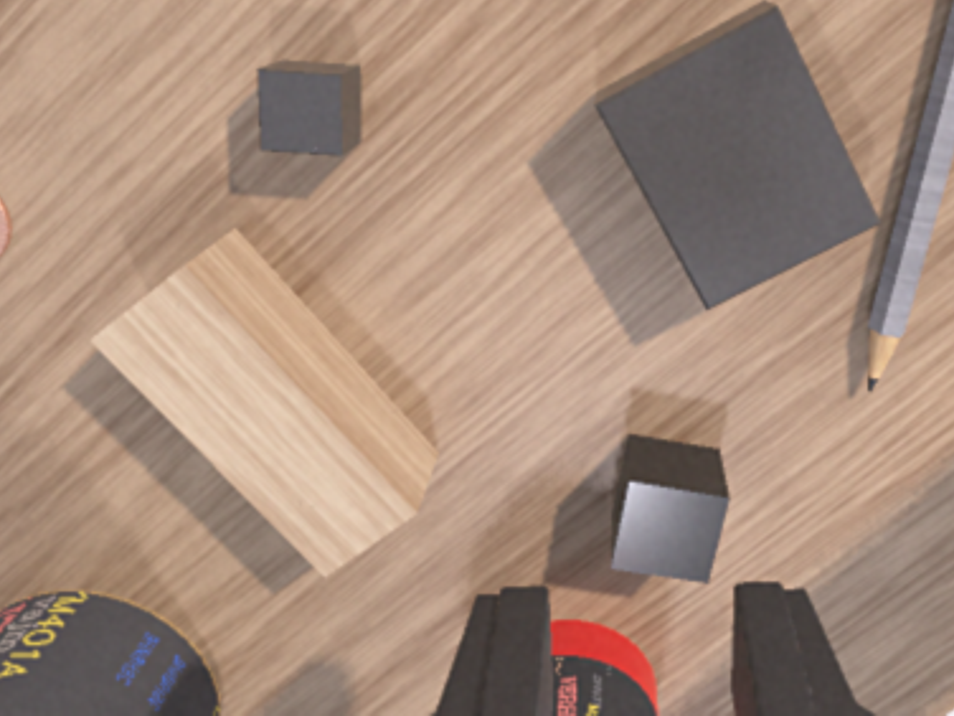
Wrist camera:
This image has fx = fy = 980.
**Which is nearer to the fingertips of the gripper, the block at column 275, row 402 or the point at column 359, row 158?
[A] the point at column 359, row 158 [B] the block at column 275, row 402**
[B]

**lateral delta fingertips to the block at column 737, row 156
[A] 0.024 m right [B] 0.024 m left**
[A]

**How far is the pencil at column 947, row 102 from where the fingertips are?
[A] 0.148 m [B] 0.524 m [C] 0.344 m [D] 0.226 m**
[A]

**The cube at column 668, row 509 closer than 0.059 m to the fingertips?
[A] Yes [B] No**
[B]

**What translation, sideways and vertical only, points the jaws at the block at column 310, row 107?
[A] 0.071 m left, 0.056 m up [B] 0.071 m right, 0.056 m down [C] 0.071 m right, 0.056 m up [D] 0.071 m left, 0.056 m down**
[A]

